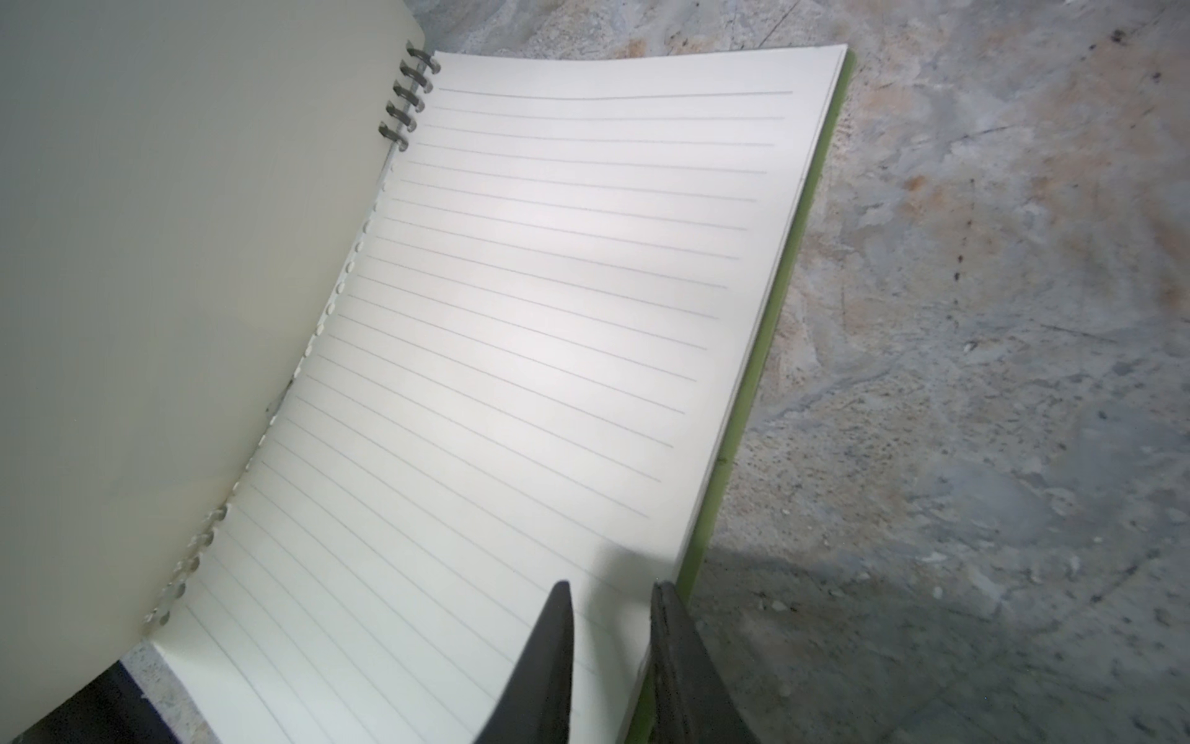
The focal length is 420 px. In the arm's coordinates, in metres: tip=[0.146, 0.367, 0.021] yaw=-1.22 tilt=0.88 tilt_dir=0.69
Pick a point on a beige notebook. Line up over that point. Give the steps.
Beige notebook: at (481, 451)
Going straight down, the gripper lands at: (623, 600)
Gap right in the picture: about -0.045 m
Gap up in the picture: about 0.037 m
Picture right, in the arm's axes = (cos(yaw), sin(yaw)) = (cos(-1.22), sin(-1.22)) = (0.344, -0.939)
Picture up, in the arm's axes = (-sin(yaw), cos(yaw)) = (0.939, 0.344)
Move = gap right * picture right + gap up * picture up = -0.045 * (0.344, -0.939) + 0.037 * (0.939, 0.344) = (0.019, 0.055) m
New position = tip + move = (0.146, 0.367) + (0.019, 0.055) = (0.165, 0.422) m
Length of the move = sqrt(0.019^2 + 0.055^2) = 0.058 m
Already lined up (within 0.02 m)? 0.058 >= 0.02, so no
